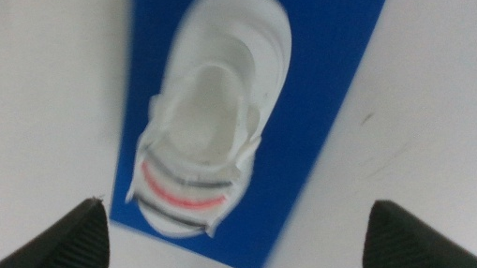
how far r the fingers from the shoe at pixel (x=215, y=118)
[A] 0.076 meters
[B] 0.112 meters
[A] 0.076 meters
